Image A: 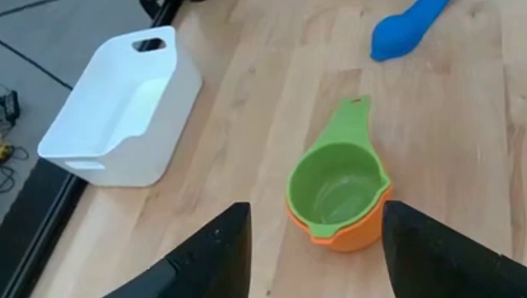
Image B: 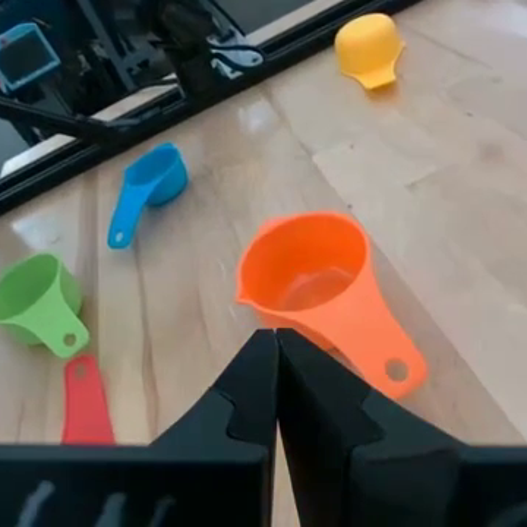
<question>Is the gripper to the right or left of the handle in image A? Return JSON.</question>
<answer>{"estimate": "left"}</answer>
